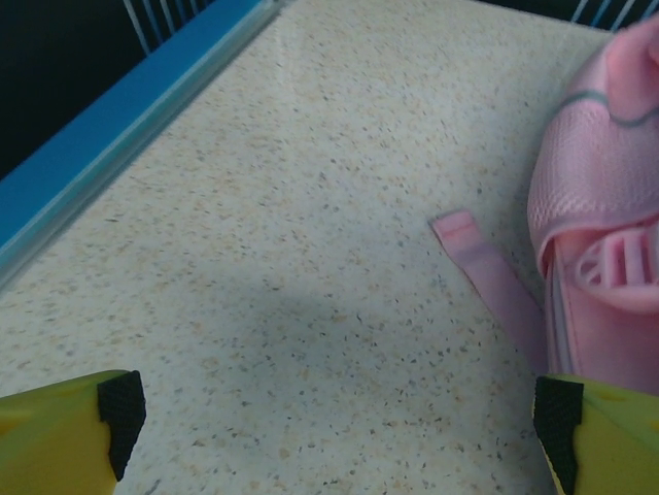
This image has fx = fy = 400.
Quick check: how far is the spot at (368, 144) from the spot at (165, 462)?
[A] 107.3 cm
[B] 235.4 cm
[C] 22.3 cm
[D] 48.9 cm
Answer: C
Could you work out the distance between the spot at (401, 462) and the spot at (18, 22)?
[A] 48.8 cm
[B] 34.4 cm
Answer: B
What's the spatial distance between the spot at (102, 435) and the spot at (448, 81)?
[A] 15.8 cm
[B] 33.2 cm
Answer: B
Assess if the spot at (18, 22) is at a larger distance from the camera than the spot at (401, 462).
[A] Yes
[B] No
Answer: A
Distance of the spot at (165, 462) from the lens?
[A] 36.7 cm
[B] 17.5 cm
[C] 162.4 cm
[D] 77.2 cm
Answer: B
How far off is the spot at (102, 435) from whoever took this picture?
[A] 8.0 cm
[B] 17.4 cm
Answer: A
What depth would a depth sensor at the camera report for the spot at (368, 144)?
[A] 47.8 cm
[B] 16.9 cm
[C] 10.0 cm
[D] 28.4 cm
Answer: D
